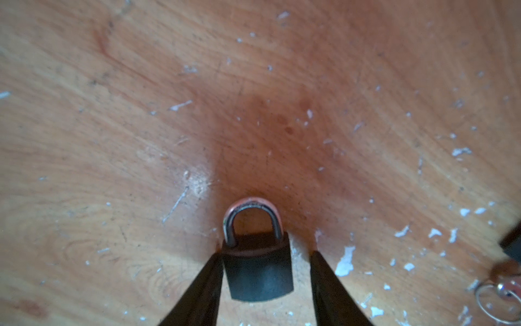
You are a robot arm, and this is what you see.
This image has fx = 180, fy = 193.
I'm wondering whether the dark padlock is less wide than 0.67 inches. no
